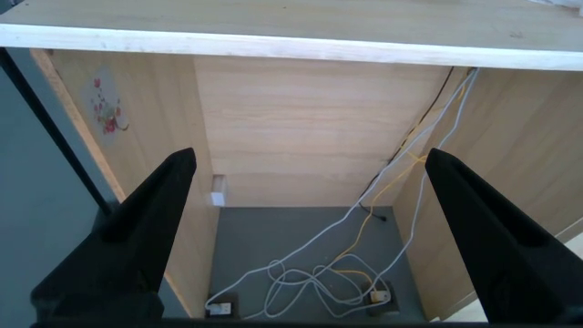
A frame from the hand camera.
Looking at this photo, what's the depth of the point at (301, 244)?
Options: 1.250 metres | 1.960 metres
1.250 metres
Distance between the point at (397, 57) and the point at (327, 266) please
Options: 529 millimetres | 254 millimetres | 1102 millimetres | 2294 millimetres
1102 millimetres
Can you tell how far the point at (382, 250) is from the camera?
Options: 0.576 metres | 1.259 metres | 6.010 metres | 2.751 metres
1.259 metres
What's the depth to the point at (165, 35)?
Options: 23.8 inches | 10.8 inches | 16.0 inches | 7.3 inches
7.3 inches
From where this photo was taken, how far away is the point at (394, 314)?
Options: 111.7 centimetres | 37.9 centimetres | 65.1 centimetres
111.7 centimetres
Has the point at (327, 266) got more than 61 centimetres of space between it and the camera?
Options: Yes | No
Yes
